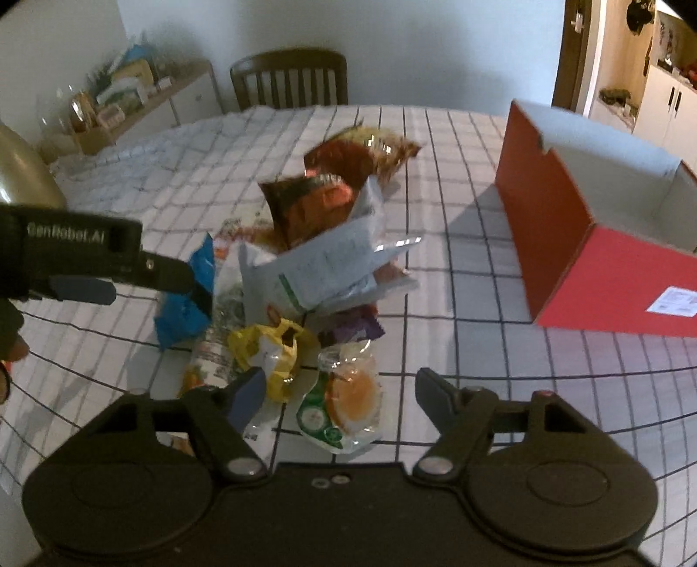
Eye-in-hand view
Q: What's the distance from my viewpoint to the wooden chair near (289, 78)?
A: 0.965 meters
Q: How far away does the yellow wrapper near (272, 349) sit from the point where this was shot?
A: 0.190 meters
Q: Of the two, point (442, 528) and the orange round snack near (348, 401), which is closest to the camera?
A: point (442, 528)
